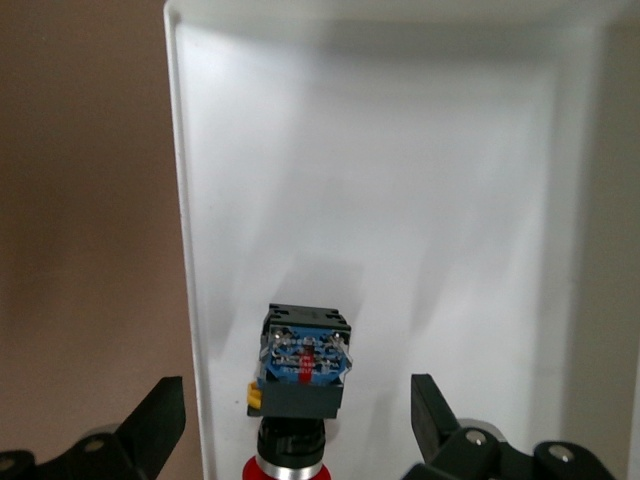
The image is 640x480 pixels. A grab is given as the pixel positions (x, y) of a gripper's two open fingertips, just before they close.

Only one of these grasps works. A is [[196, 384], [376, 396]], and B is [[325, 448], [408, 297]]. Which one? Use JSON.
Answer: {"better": "A", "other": "slips"}

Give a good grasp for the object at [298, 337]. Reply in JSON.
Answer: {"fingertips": [[233, 344], [362, 357]]}

